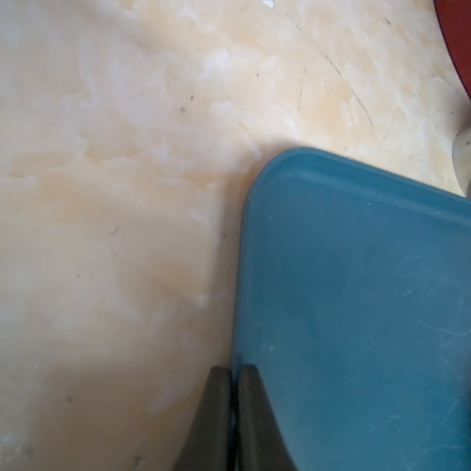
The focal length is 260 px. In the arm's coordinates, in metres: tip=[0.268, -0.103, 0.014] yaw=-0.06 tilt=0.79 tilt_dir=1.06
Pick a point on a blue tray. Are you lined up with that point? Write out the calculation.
Blue tray: pixel (421, 308)
Spot straight below the gripper: (231, 382)
Offset right in the picture ≈ 0.108 m
Offset up in the picture ≈ 0.023 m
Picture right, in the arm's axes = (cos(yaw), sin(yaw)) = (cos(-0.06), sin(-0.06)) = (0.998, -0.060)
Picture up, in the arm's axes = (-sin(yaw), cos(yaw)) = (0.060, 0.998)
Move = offset right × picture right + offset up × picture up = 0.108 × (0.998, -0.060) + 0.023 × (0.060, 0.998) = (0.109, 0.016) m
Goal = tip + move = (0.268, -0.103) + (0.109, 0.016) = (0.377, -0.087) m
Distance to move = √(0.109² + 0.016²) = 0.110 m
Lined up (within 0.02 m)? 0.110 ≥ 0.02, so no
